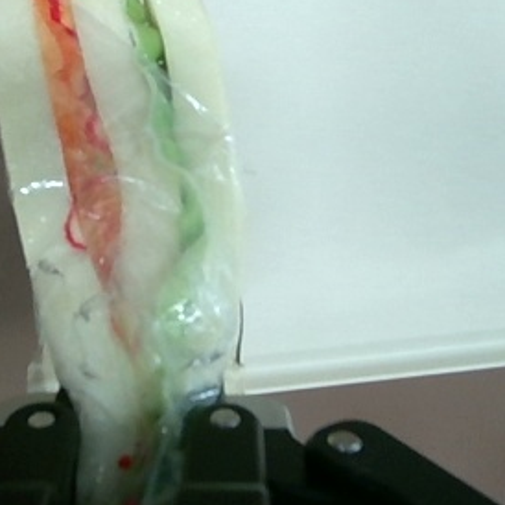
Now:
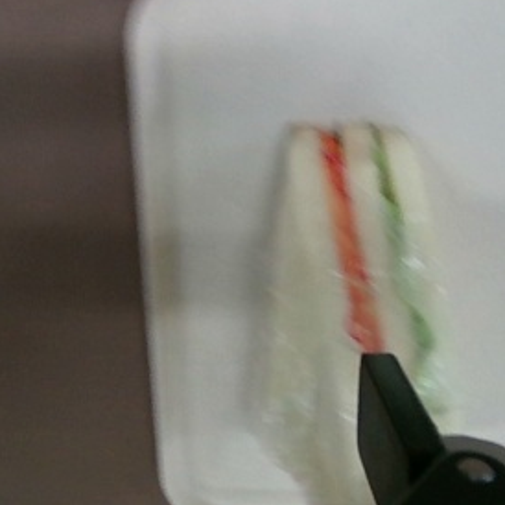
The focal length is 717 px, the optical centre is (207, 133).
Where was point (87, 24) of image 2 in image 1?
out of view
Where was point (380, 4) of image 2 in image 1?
out of view
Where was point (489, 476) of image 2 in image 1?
on the gripper
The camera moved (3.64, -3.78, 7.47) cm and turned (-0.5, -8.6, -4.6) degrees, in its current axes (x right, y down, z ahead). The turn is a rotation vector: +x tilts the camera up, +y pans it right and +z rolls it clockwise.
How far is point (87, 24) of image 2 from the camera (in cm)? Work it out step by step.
In image 1: out of view, so can't triangulate
Estimated depth ≈ 29.0 cm
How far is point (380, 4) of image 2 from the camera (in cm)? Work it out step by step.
In image 1: out of view, so can't triangulate
Estimated depth ≈ 27.4 cm
